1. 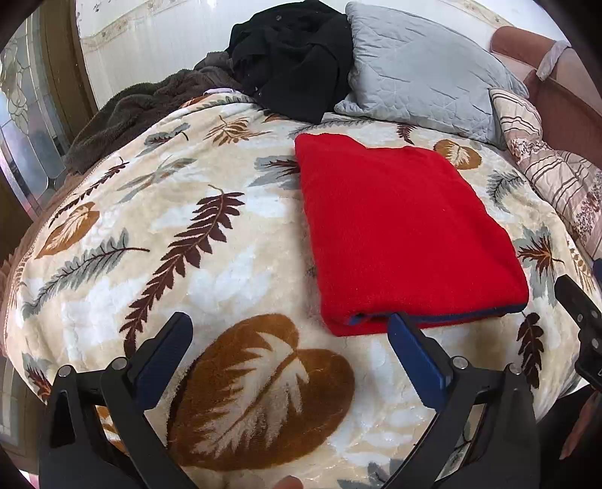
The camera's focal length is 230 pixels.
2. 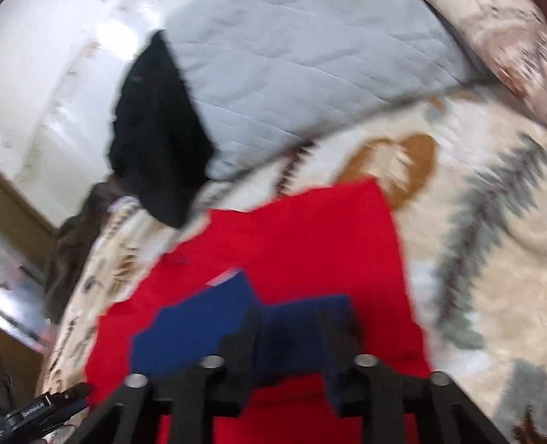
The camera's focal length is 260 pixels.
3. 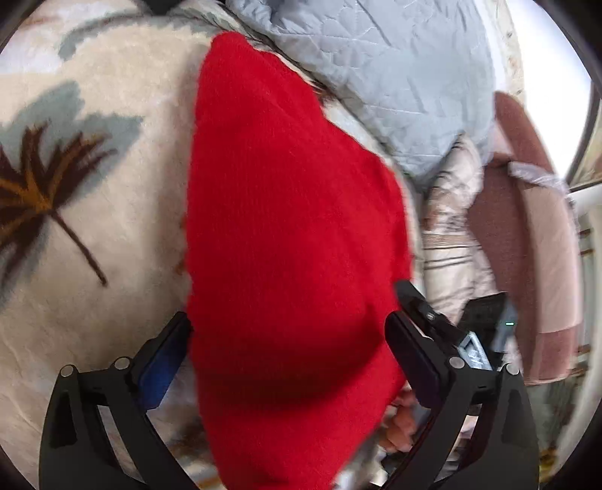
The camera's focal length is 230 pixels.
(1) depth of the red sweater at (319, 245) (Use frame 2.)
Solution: Estimated at 0.207 metres.
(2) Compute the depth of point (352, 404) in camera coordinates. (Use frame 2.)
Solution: Looks like 0.059 metres.
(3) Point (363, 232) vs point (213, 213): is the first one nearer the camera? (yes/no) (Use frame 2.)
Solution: yes
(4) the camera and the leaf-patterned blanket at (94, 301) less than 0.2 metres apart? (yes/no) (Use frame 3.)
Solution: yes
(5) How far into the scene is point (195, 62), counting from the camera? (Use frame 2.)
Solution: 0.335 metres or so.
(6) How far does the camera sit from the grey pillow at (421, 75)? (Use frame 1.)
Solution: I'd estimate 0.365 metres.
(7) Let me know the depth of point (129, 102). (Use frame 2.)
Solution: Depth: 0.529 metres.
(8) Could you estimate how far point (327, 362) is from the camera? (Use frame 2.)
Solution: About 0.077 metres from the camera.
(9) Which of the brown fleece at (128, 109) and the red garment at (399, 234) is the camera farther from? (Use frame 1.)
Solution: Farther: the brown fleece
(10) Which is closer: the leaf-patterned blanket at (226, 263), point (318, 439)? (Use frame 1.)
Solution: Point (318, 439) is nearer the lens.
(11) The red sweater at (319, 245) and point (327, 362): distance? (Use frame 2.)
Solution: Just about 0.134 metres.
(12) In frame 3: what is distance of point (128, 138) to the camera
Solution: Estimated at 0.091 metres.
